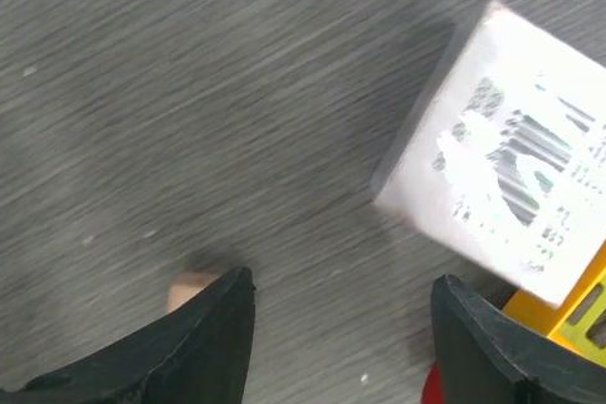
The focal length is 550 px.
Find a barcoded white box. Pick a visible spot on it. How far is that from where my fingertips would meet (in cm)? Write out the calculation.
Where the fingertips would meet: at (340, 286), depth ~ 14.9 cm
Barcoded white box: at (529, 144), depth ~ 13.3 cm
Ahead = object depth - fingertip depth = 13.3 - 14.9 = -1.6 cm
Right of the fingertips ~ 4.6 cm
Down from the fingertips ~ -3.7 cm
Distance = sqrt(ahead**2 + right**2 + down**2) = sqrt((-1.6)**2 + 4.6**2 + (-3.7)**2) = 6.1 cm
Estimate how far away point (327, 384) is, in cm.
19.7
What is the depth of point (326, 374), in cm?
19.6
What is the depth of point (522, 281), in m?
0.139
